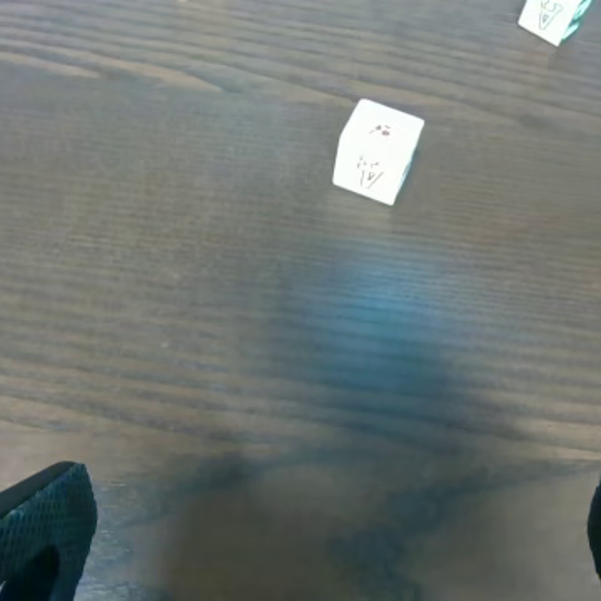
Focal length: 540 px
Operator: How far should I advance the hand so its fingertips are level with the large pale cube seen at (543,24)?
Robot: About 31 centimetres, forward only.
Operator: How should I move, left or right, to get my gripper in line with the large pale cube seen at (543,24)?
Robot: Right, I think.
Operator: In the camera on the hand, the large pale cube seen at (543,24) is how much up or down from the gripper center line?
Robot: Offset is 8 centimetres up.
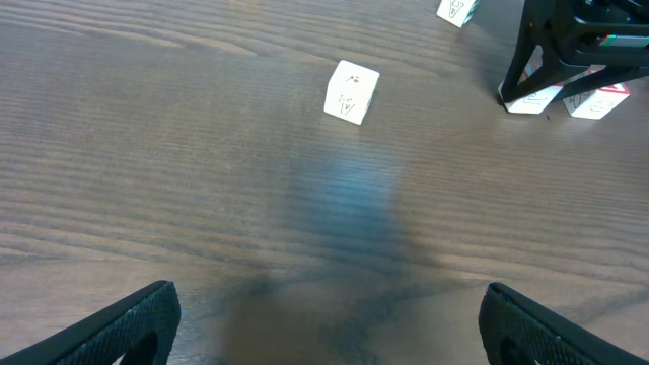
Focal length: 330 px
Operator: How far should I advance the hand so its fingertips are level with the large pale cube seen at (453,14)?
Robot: About 31 centimetres, forward only.
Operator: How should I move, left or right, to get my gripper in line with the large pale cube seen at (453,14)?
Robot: Right, I think.
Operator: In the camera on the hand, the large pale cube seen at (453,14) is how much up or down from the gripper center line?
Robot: Offset is 8 centimetres up.
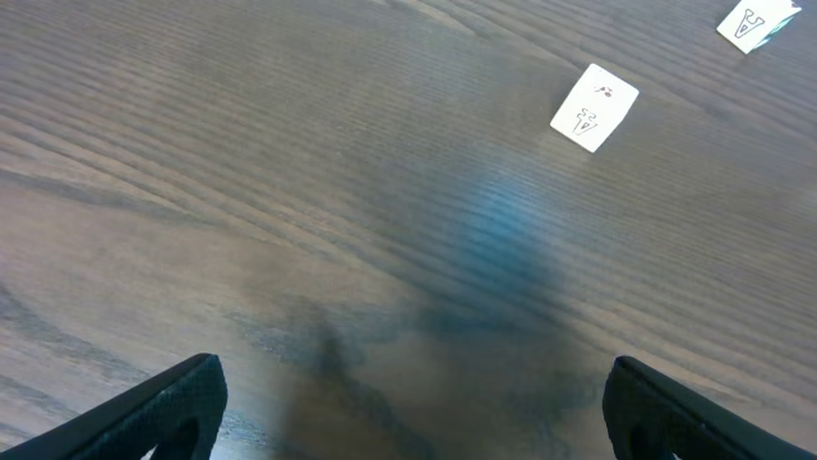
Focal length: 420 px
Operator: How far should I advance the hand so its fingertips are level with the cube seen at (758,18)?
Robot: About 26 centimetres, forward only.
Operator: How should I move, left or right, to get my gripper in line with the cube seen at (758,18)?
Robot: Right, I think.
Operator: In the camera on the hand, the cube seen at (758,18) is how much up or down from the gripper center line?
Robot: Offset is 8 centimetres up.
